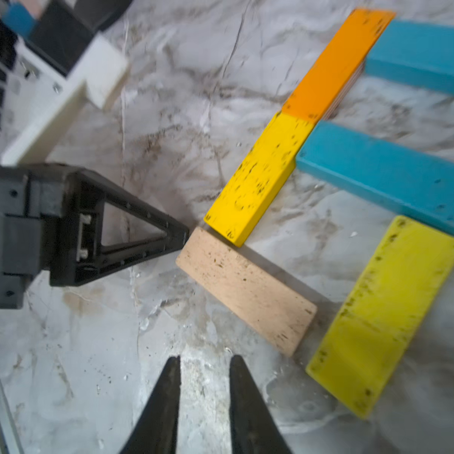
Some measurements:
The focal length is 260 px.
Compute the distance along the gripper's forward axis from the finger tips to the pale plank near (246, 290). Use millimetres.
57 mm
What's the sideways correction so the jaws line up with the pale plank near (246, 290) in millimetres?
right 23 mm
